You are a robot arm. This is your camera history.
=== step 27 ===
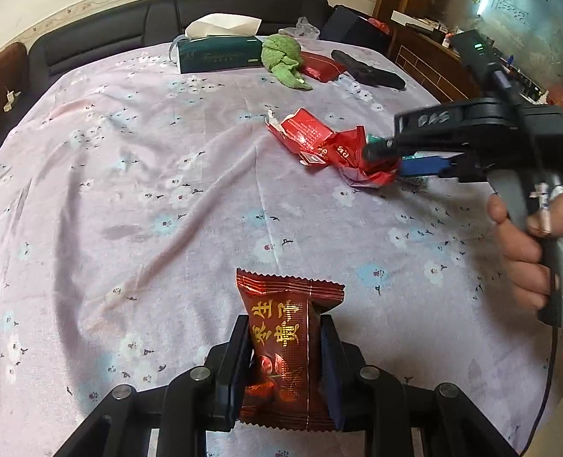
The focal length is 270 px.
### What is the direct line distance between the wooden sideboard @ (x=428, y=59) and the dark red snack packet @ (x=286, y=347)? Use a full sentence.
From the wooden sideboard @ (x=428, y=59) to the dark red snack packet @ (x=286, y=347) it is 1.215 m.

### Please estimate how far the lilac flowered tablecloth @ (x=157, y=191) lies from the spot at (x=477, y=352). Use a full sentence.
A straight line from the lilac flowered tablecloth @ (x=157, y=191) to the spot at (x=477, y=352) would be 0.331 m long.

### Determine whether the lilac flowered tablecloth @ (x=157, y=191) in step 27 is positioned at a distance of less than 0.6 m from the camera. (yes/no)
yes

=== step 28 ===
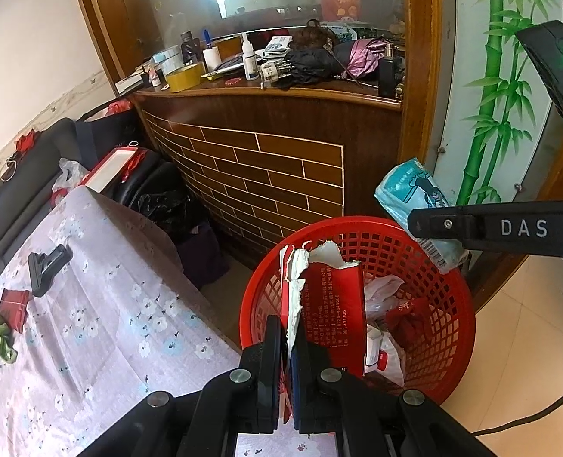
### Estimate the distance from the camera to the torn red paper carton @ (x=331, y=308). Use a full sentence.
The torn red paper carton @ (x=331, y=308) has a depth from the camera of 0.137 m.

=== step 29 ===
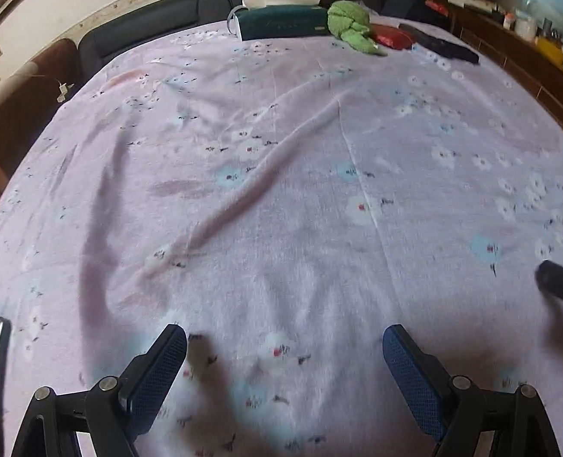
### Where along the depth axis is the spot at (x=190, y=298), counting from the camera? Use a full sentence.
In camera coordinates, the spot at (x=190, y=298) has a depth of 0.129 m.

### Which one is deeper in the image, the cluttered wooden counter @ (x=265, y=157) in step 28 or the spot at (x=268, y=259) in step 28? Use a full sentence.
Between the spot at (x=268, y=259) in step 28 and the cluttered wooden counter @ (x=265, y=157) in step 28, the more distant from the lens is the cluttered wooden counter @ (x=265, y=157) in step 28.

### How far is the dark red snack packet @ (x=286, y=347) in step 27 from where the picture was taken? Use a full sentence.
The distance between the lens and the dark red snack packet @ (x=286, y=347) in step 27 is 0.093 m.

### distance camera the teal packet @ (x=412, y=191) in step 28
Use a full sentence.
The teal packet @ (x=412, y=191) in step 28 has a depth from the camera of 0.158 m.

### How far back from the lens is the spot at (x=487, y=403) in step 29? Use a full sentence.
The camera's distance to the spot at (x=487, y=403) in step 29 comes out to 0.048 m.

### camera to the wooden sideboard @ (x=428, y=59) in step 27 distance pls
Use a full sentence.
Seen from the camera, the wooden sideboard @ (x=428, y=59) in step 27 lies at a depth of 0.811 m.

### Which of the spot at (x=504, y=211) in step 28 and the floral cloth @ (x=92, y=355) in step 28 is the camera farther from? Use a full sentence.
Comparing the floral cloth @ (x=92, y=355) in step 28 and the spot at (x=504, y=211) in step 28, the more distant object is the floral cloth @ (x=92, y=355) in step 28.

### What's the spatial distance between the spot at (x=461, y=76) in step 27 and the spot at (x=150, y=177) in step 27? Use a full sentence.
The straight-line distance between the spot at (x=461, y=76) in step 27 and the spot at (x=150, y=177) in step 27 is 1.015 m.

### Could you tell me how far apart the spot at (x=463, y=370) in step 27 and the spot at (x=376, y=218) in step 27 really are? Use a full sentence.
The segment joining the spot at (x=463, y=370) in step 27 and the spot at (x=376, y=218) in step 27 has a length of 0.163 m.

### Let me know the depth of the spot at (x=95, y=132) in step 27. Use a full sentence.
From the lens, the spot at (x=95, y=132) in step 27 is about 0.276 m away.

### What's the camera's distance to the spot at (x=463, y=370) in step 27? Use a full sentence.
The distance between the lens and the spot at (x=463, y=370) in step 27 is 0.160 m.

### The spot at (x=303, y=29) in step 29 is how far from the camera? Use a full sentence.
The camera's distance to the spot at (x=303, y=29) in step 29 comes out to 0.342 m.

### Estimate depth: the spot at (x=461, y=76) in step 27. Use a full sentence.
As far as I can tell, the spot at (x=461, y=76) in step 27 is 0.667 m from the camera.

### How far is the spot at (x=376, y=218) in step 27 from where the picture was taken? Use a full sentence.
The camera sees the spot at (x=376, y=218) in step 27 at a depth of 0.240 m.

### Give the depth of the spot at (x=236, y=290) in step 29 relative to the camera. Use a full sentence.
The spot at (x=236, y=290) in step 29 is at a depth of 0.130 m.

